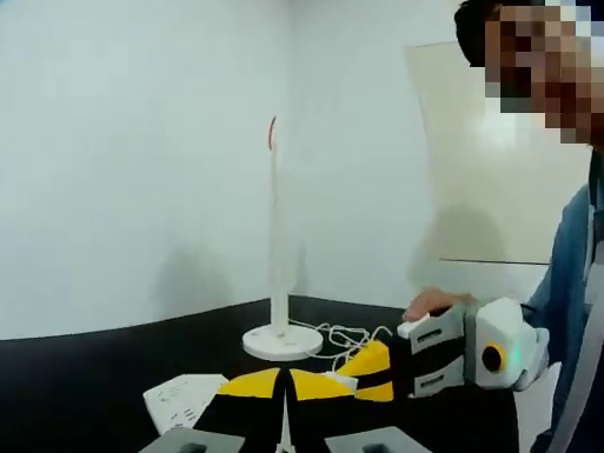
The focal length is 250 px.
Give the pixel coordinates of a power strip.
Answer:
(183,400)

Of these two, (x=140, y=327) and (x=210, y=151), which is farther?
(x=210, y=151)

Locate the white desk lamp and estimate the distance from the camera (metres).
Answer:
(279, 259), 0.450 metres

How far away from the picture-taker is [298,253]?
93.8 cm

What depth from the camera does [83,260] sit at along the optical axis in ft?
1.193

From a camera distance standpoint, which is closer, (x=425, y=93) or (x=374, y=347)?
(x=374, y=347)

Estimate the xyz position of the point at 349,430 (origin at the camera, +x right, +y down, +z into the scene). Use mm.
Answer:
(15, 59, 54)

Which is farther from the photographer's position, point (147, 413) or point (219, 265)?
point (219, 265)

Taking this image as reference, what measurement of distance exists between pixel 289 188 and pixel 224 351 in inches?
26.59

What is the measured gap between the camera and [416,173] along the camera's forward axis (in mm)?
688

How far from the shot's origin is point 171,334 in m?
0.414

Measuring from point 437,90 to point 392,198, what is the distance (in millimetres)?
408

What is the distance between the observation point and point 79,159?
36.0 centimetres

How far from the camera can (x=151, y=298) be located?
0.491 metres

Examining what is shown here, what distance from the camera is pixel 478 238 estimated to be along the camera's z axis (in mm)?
565

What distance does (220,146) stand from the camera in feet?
2.268

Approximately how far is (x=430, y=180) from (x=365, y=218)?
0.244m

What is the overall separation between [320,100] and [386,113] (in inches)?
11.32

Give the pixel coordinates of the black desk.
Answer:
[44,388]

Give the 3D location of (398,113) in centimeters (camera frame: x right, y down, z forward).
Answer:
(32.0, -37.6, 71.9)
